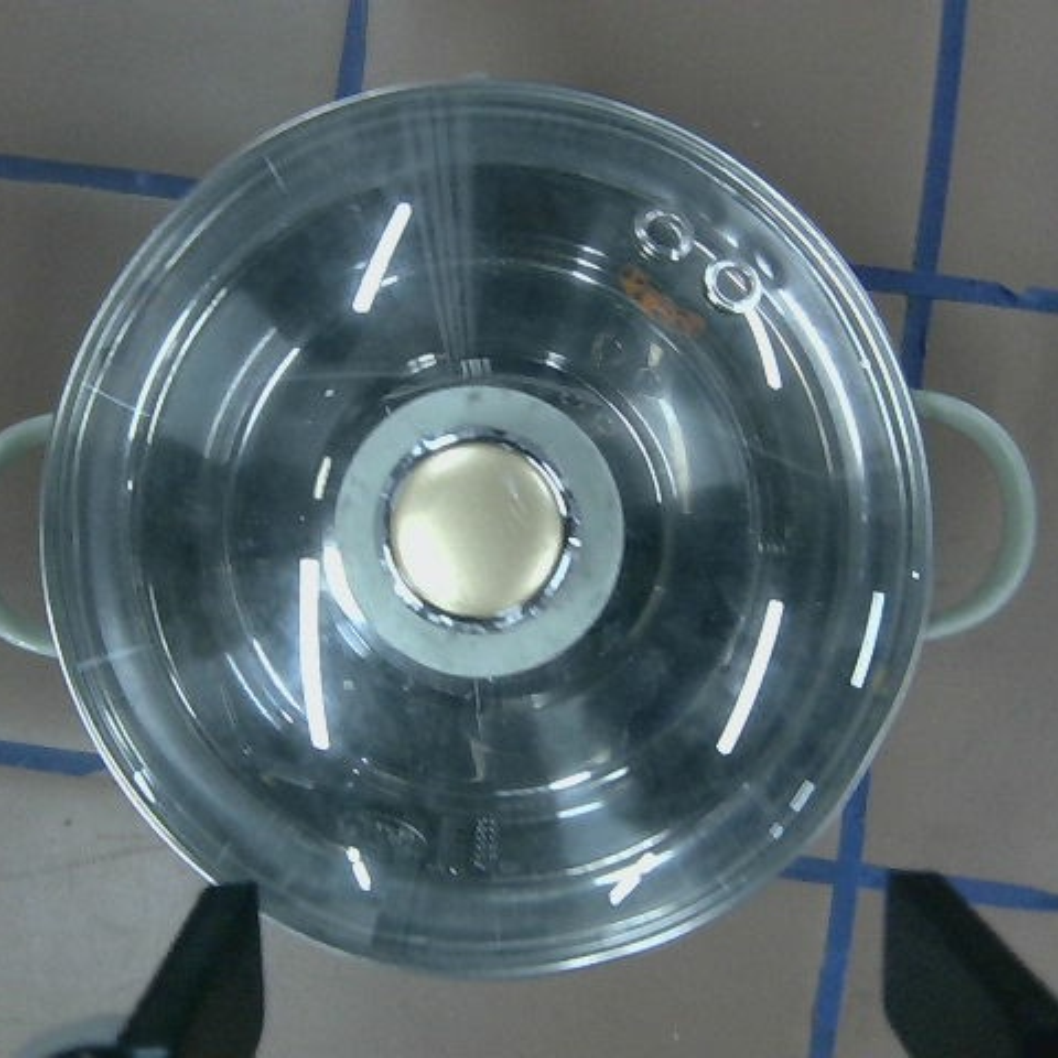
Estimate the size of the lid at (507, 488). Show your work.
Real size ≈ 24.1 cm
Edges: (289, 925), (686, 133)
Size in pixels = √((686 − 289)² + (925 − 133)²) = 886 px
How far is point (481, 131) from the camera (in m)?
0.29
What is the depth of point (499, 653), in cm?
24.0
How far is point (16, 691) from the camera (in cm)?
41.8
